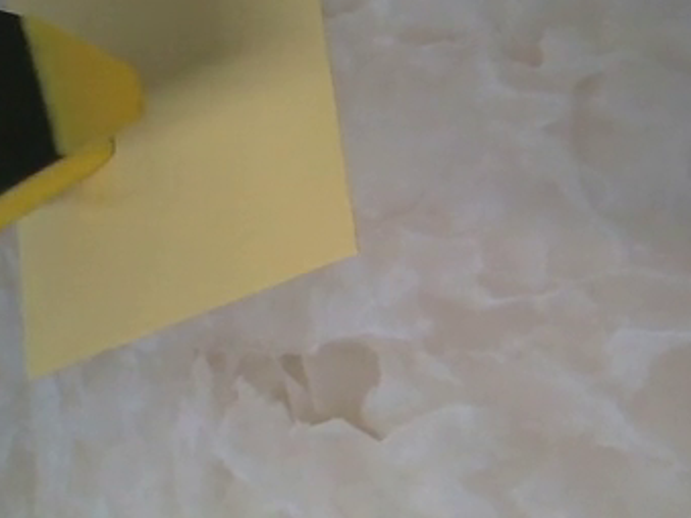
sensor-to-point (113, 86) distance - 23.1 centimeters
Euclidean distance point (272, 180) to point (182, 512) - 11.8 centimeters
point (182, 512) depth - 28.0 centimeters
